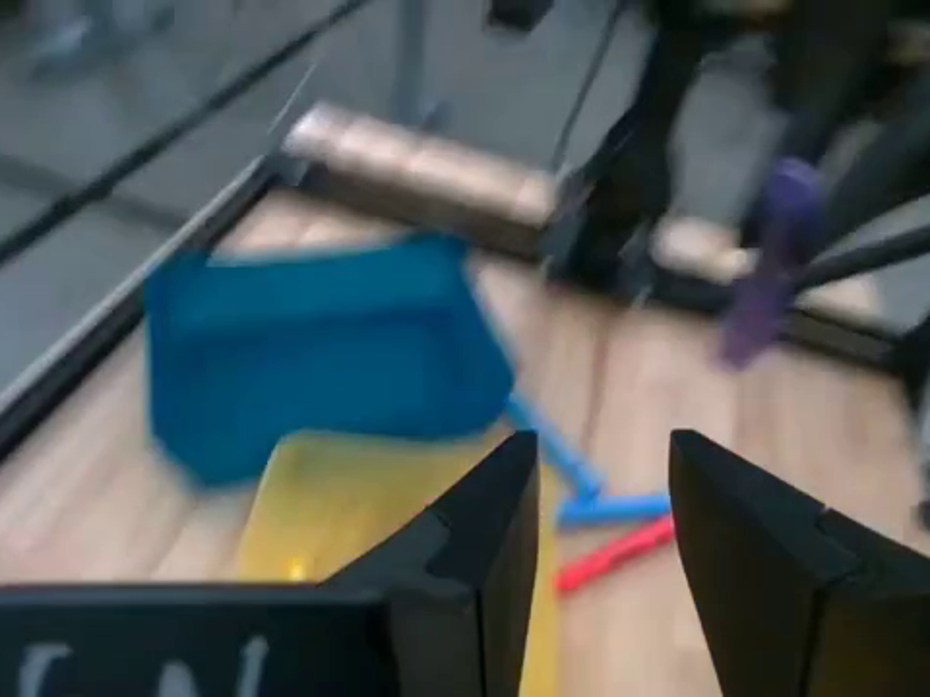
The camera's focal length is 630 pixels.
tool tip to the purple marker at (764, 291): 8.1 centimetres
